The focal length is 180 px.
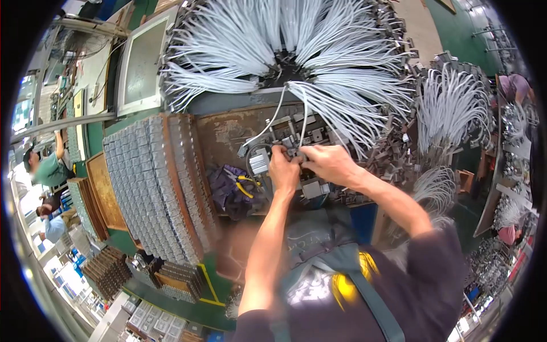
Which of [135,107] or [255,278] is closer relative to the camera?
[255,278]

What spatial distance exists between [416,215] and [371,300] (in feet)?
0.782

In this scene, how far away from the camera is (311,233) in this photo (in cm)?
41.1

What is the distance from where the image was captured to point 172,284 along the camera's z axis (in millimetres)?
1516

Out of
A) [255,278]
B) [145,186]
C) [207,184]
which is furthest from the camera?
[207,184]

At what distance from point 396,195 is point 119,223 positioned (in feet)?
4.565

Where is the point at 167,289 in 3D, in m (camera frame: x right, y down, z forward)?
(-1.399, 1.523, 1.501)

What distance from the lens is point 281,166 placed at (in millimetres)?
445

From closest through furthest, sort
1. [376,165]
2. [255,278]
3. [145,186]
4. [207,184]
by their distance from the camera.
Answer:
1. [255,278]
2. [145,186]
3. [376,165]
4. [207,184]

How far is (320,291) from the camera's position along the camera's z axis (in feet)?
0.830

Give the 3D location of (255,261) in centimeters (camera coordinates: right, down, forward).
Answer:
(-5.0, 20.3, 34.8)

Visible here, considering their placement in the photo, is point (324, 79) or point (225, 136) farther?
point (225, 136)

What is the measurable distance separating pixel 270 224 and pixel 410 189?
25.46 inches

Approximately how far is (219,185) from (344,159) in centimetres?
43.2

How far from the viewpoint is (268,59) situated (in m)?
0.449

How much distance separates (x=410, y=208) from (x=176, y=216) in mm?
617

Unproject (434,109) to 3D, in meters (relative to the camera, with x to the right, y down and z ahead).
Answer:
(0.581, -0.222, 0.425)

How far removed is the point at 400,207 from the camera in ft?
1.055

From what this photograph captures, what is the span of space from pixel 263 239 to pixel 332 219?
0.185 metres

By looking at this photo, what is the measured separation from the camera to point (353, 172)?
36.0 cm

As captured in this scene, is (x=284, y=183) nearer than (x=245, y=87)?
Yes

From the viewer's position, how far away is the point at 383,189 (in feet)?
1.114

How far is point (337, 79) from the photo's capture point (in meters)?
0.459
